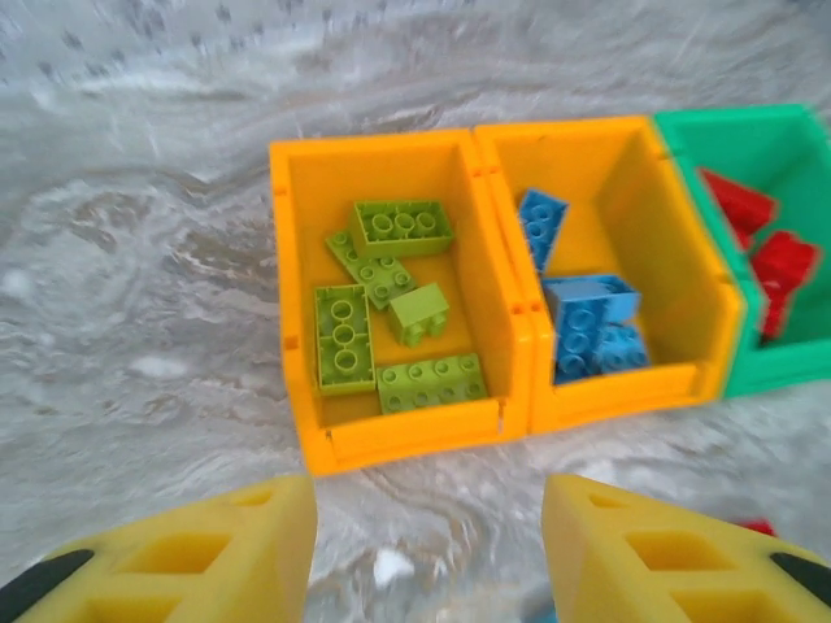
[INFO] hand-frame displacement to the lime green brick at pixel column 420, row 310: 0.5 cm to the left, 5.8 cm down, 20.4 cm forward.
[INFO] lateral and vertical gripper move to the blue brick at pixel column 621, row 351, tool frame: 12.0 cm to the right, 8.6 cm down.
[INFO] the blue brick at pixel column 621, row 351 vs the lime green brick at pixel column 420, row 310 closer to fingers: The lime green brick.
